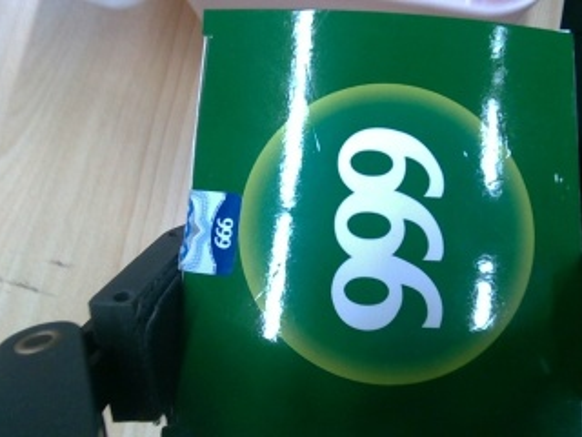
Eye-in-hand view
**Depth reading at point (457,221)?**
approximately 72 mm

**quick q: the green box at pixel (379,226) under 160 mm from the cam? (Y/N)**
Y

